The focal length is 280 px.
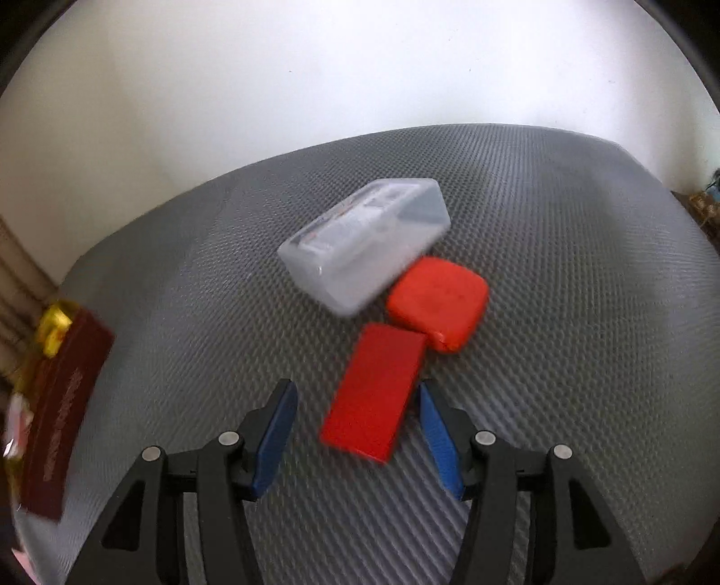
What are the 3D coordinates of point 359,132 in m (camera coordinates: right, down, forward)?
(-0.002, -0.267, 0.354)

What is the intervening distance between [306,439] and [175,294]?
18.3 centimetres

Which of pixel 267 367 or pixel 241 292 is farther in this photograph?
pixel 241 292

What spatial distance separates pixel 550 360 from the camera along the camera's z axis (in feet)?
0.362

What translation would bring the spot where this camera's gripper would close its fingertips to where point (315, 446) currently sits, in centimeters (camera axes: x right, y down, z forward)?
(-2.2, 2.6, -1.7)

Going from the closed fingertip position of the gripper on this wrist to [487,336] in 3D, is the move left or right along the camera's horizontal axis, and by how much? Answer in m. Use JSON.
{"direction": "right", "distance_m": 0.061}

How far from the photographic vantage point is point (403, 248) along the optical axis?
0.142m

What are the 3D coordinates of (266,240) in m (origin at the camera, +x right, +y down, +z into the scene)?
(-0.077, -0.056, 0.211)

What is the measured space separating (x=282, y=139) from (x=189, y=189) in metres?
0.194

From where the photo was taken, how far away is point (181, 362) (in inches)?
6.26

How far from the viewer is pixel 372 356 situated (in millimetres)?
120

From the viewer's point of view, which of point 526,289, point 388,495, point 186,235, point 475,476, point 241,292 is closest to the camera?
point 475,476

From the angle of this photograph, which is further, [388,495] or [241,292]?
[241,292]

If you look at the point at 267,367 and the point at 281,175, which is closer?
the point at 267,367

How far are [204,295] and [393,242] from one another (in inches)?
5.96

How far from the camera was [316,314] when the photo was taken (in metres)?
0.156

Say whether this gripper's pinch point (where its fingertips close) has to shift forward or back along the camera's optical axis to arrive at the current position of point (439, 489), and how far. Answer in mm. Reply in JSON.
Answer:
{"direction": "back", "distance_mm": 39}

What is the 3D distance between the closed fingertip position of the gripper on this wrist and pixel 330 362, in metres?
0.020

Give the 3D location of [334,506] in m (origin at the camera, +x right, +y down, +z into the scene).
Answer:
(-0.011, 0.084, 0.095)

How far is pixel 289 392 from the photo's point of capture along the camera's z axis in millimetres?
104

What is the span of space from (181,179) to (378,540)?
544 millimetres

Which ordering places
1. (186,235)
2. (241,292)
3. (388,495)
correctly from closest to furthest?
(388,495) < (241,292) < (186,235)

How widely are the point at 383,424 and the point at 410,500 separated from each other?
0.117ft

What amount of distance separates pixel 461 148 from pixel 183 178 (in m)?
0.444

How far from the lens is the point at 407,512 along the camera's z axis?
88 millimetres

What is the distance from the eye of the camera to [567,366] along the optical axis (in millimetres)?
107

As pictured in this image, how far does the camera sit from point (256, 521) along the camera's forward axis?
0.308 ft
